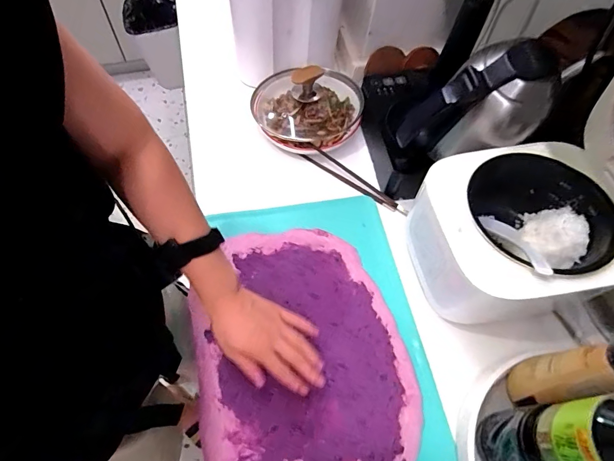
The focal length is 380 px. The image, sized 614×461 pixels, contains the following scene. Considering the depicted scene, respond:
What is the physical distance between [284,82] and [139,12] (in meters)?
0.695

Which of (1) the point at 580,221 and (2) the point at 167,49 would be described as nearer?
(1) the point at 580,221

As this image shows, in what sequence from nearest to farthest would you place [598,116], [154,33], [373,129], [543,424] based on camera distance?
[543,424] < [598,116] < [373,129] < [154,33]

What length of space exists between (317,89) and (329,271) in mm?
348

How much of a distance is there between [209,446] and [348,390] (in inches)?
7.71

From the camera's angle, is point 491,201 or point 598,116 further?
point 491,201

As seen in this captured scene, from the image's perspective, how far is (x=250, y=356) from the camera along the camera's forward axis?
1.481 feet

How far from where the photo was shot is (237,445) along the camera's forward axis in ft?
1.503

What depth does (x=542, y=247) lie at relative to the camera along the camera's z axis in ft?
1.748

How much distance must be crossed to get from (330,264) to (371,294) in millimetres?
78

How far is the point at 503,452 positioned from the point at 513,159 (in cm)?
38.9

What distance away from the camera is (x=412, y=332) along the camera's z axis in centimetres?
55.5

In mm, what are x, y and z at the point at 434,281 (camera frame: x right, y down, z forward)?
(176, 74, 542)

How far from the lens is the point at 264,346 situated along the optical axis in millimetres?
455

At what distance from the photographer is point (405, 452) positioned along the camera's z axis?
0.471 meters

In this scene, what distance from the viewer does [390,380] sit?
514 millimetres

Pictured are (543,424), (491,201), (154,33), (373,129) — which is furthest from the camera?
(154,33)

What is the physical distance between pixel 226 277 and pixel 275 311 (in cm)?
8.2

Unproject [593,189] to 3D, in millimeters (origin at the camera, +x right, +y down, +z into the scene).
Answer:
(369, -51, 531)

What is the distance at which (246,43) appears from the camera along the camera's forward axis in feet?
2.494

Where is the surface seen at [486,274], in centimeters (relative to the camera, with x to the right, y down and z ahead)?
(20.7, 5.4, 45.9)

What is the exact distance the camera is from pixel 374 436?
1.565ft

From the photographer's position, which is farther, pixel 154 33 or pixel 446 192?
pixel 154 33
